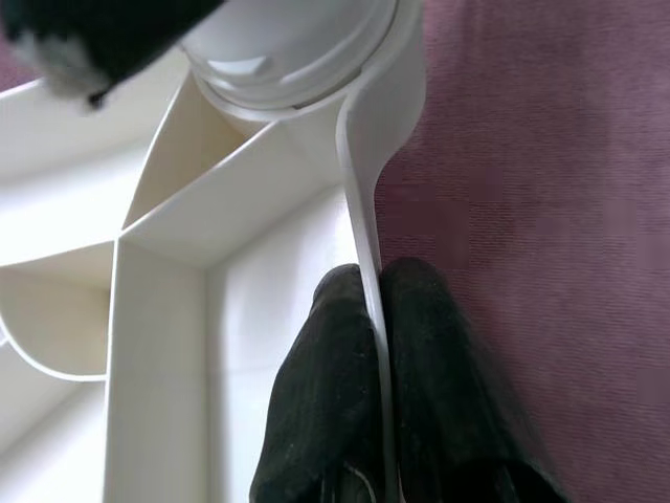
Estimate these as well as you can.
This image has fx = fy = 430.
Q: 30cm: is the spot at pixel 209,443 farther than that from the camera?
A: no
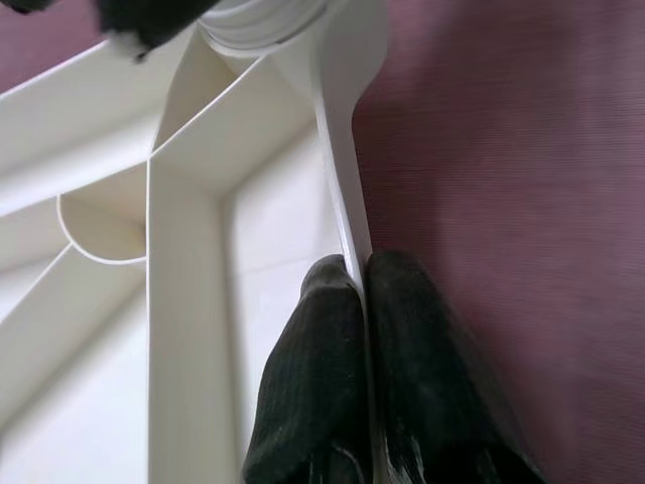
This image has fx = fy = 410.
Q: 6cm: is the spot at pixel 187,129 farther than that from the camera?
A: yes
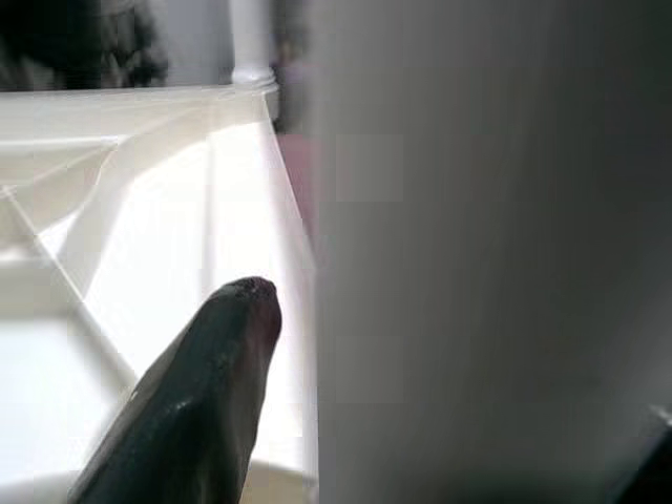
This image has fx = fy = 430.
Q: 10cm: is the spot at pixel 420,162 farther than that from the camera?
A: no
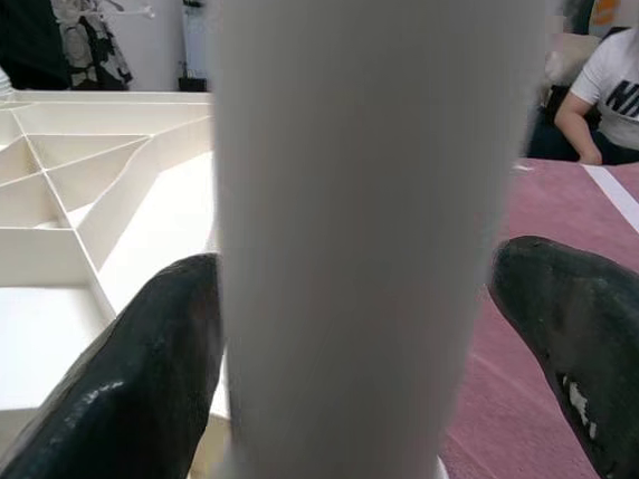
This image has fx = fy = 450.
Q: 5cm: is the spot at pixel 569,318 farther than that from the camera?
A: yes
